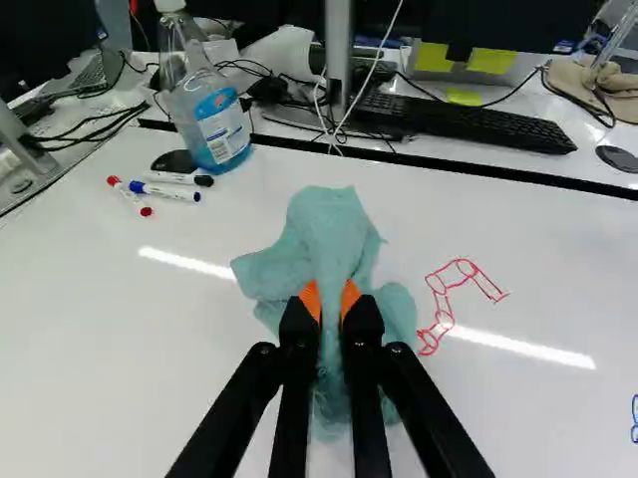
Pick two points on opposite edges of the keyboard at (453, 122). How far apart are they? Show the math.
True size ≈ 42.5 cm
Edge pixels: (355, 107), (572, 141)
Size in the image = √((572 − 355)² + (141 − 107)²) = 220 px
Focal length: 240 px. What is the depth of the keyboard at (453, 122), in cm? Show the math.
Distance = focal length × true size ÷ size in the image = 240 × 42.5 ÷ 220 = 46.4 cm
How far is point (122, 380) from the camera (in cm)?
23.2
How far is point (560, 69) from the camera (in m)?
0.64
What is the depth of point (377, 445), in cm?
8.3
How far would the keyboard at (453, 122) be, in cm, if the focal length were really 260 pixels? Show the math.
Distance = focal length × true size ÷ size in the image = 260 × 42.5 ÷ 220 = 50.2 cm
